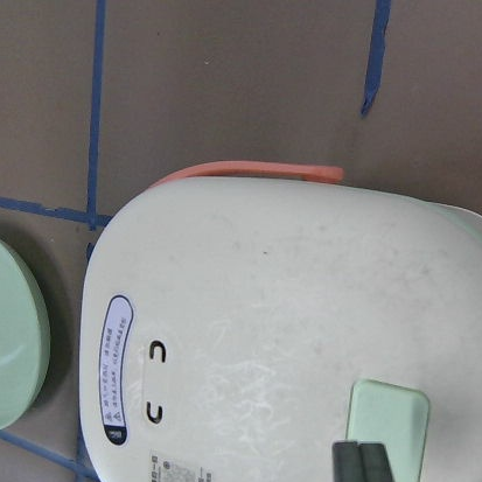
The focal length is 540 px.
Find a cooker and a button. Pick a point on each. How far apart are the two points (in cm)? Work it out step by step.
Cooker: pixel (293, 350), depth: about 18.6 cm
Button: pixel (391, 427), depth: about 17.6 cm
Difference across the image: about 4.0 cm
Depth difference = 18.6 - 17.6 = 1.0 cm
Distance = sqrt(difference across the image^2 + depth difference^2) = sqrt(4.0^2 + 1.0^2) = 4.1 cm
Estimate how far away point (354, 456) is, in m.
0.147
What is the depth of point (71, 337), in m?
0.502
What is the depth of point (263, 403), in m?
0.193
